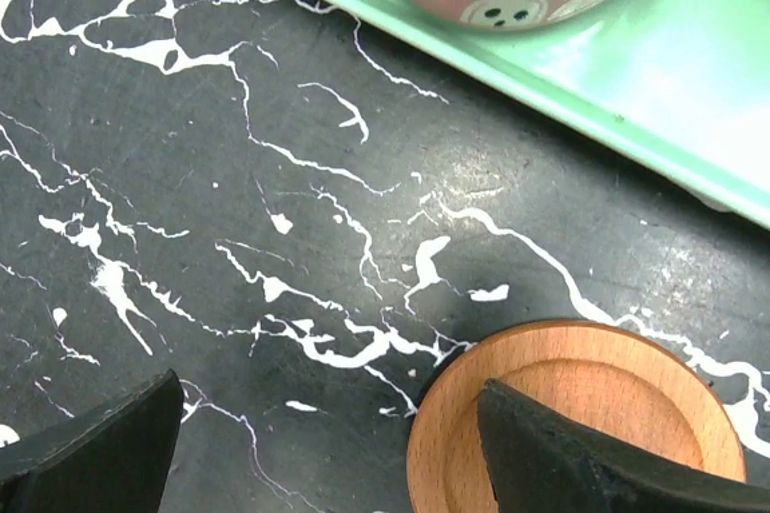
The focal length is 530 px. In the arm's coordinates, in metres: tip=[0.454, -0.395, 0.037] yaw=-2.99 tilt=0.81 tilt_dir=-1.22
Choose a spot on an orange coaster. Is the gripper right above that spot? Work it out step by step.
Orange coaster: pixel (607, 378)
Spot straight below the gripper: (339, 377)
Gap right in the picture ≈ 0.077 m
Gap up in the picture ≈ 0.003 m
Picture right, in the arm's axes = (cos(yaw), sin(yaw)) = (cos(-2.99), sin(-2.99)) = (-0.989, -0.151)
Picture up, in the arm's axes = (-sin(yaw), cos(yaw)) = (0.151, -0.989)
Move = gap right × picture right + gap up × picture up = 0.077 × (-0.989, -0.151) + 0.003 × (0.151, -0.989) = (-0.076, -0.015) m
Goal = tip + move = (0.454, -0.395) + (-0.076, -0.015) = (0.378, -0.410) m
Distance to move = √((-0.076)² + (-0.015)²) = 0.077 m
Lined up (within 0.02 m)? 0.077 ≥ 0.02, so no
